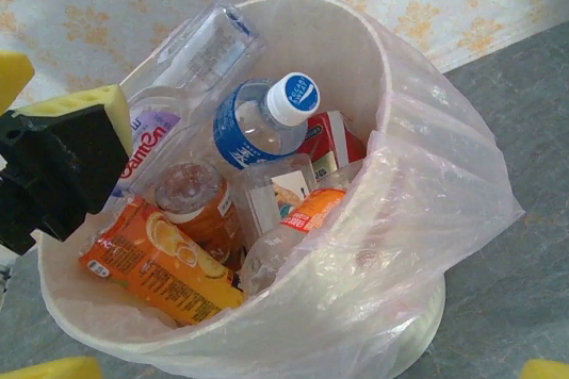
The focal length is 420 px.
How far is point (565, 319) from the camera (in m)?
0.391
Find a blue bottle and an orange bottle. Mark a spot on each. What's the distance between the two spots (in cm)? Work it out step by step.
Blue bottle: at (252, 124), depth: about 29.7 cm
Orange bottle: at (161, 262), depth: about 29.5 cm
Difference across the image: about 11.8 cm
Depth difference = 29.7 - 29.5 = 0.2 cm
Total distance = sqrt(difference across the image^2 + depth difference^2) = sqrt(11.8^2 + 0.2^2) = 11.8 cm
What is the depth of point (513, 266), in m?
0.434
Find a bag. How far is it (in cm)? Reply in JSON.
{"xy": [433, 193], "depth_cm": 20.7}
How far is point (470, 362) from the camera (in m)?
0.408
